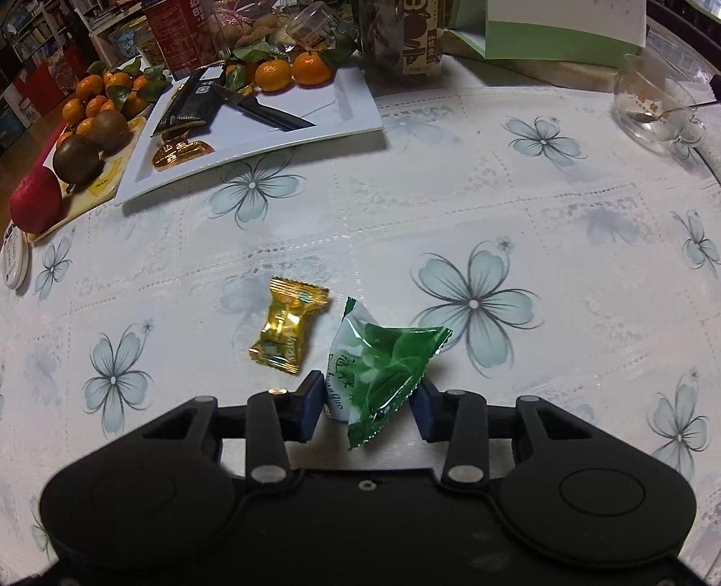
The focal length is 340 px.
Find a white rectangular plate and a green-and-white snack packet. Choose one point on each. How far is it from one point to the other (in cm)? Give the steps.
White rectangular plate: at (341, 108), depth ≈ 26.9 cm
Green-and-white snack packet: at (376, 365), depth ≈ 13.5 cm
Gap across the image ≈ 19.8 cm
Depth gap = 26.9 - 13.5 = 13.4 cm
Distance = √(gap across the image² + depth gap²) = √(19.8² + 13.4²) = 23.9 cm
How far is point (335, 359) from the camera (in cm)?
14.0
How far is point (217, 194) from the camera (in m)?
0.244
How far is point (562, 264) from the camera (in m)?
0.200
